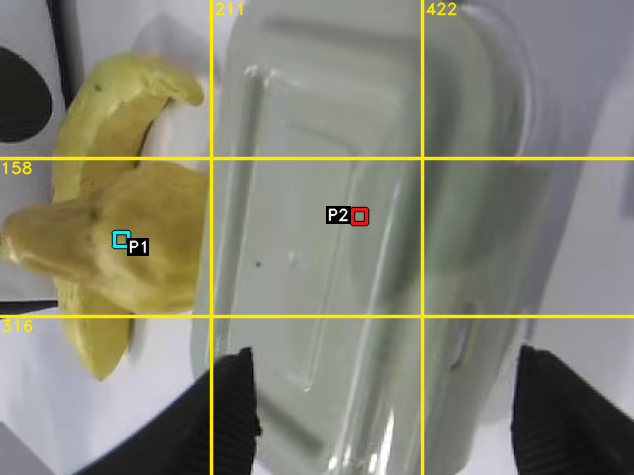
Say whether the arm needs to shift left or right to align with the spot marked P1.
left

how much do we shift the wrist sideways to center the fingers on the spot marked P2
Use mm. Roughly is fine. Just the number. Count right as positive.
-5

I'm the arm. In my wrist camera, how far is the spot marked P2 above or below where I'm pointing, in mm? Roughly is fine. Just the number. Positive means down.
-25

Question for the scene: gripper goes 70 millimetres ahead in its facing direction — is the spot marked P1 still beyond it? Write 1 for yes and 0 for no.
1

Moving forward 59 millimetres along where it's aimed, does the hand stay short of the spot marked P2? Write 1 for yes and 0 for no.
0

